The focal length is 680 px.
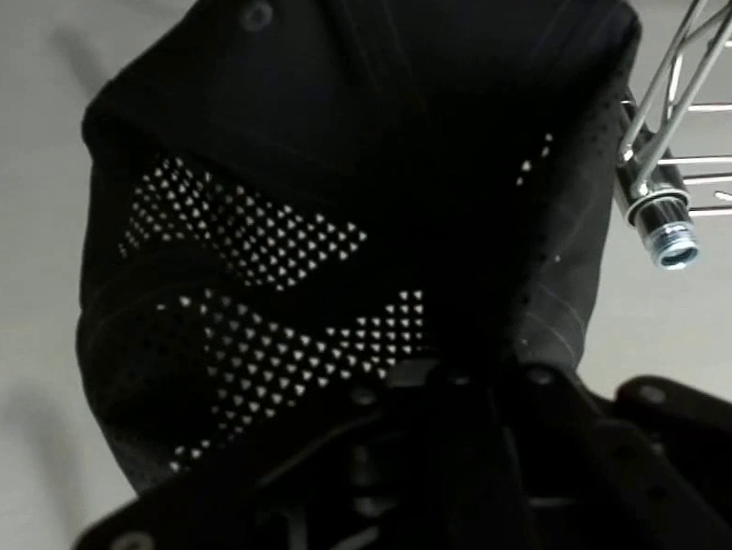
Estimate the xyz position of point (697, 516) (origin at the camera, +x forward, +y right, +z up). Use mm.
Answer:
(84, 40, -29)

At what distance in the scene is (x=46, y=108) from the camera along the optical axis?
0.899 m

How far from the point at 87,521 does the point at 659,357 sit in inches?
20.86

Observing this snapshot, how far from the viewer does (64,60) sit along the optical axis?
948 mm

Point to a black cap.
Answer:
(348,139)

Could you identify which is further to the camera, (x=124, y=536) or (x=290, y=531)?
(x=290, y=531)

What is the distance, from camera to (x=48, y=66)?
94.3cm

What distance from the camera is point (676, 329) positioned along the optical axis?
63.3 cm

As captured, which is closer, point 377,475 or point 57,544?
point 377,475

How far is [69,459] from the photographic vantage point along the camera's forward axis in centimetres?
62.8

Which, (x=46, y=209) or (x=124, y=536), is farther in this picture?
(x=46, y=209)

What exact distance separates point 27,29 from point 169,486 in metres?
1.088

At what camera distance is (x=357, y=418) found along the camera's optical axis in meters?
0.117

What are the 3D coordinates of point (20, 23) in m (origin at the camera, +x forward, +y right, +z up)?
(1.007, -0.513, 0.373)

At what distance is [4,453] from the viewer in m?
0.639

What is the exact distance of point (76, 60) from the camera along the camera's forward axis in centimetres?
94.4

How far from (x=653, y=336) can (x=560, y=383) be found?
0.552m

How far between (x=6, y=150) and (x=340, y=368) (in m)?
0.862
